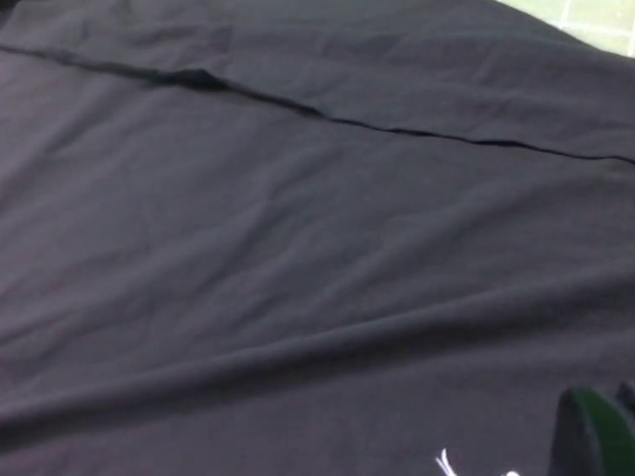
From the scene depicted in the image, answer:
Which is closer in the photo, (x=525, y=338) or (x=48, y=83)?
(x=525, y=338)

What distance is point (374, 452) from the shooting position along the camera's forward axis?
1.182 ft

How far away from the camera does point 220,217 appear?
45.4cm

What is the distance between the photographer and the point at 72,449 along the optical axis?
1.270ft

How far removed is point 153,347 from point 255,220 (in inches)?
3.66

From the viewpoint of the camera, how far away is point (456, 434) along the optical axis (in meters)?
0.36

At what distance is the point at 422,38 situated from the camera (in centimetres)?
51.0

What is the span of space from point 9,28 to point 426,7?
316 millimetres

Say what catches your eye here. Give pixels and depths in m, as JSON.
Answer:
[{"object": "shirt", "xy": [282, 248], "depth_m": 0.434}]

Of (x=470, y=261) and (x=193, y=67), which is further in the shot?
(x=193, y=67)

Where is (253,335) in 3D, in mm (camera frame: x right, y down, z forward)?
(-34, 52, 406)

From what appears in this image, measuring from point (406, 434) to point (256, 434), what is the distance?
2.90 inches

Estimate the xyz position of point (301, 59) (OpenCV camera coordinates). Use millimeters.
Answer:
(-11, -123, 527)

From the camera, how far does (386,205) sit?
1.449 feet

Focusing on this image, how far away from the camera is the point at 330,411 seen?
1.233 feet

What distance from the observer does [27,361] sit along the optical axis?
16.61 inches

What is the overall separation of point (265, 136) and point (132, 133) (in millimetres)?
92
